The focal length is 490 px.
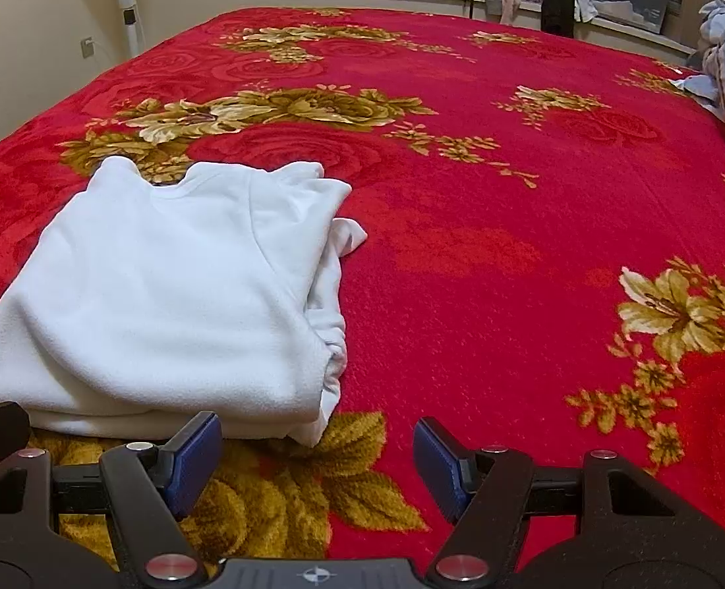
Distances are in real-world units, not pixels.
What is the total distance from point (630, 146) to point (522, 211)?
1.288 ft

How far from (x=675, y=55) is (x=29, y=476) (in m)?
2.536

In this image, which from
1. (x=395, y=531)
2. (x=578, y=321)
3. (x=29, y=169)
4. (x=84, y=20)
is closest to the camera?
(x=395, y=531)

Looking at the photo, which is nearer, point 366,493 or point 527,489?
point 527,489

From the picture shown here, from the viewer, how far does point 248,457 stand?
0.261 metres

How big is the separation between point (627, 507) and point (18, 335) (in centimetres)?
31.6

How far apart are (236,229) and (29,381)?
17.6 cm

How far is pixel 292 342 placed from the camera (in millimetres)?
252

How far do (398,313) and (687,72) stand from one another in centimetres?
168.1

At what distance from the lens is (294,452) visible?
26.6 centimetres

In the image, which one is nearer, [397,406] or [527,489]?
[527,489]

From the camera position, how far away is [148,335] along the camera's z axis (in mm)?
263

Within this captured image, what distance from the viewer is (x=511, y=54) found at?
1.112 meters

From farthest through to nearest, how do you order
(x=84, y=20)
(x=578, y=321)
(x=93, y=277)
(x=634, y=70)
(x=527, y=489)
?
(x=84, y=20) → (x=634, y=70) → (x=578, y=321) → (x=93, y=277) → (x=527, y=489)

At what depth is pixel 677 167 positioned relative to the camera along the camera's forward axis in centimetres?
67.1

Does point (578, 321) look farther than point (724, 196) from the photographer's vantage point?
No

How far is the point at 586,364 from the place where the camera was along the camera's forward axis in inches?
12.89

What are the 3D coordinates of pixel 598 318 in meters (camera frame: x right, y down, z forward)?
(0.190, 0.018, 0.366)

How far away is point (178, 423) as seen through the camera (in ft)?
0.826

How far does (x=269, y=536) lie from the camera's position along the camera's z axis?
0.228 metres

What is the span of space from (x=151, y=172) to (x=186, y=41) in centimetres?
78.3

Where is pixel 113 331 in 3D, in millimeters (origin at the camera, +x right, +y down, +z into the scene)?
(-145, 21, 262)

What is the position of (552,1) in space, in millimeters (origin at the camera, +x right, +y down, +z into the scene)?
(850, -1263, 1758)
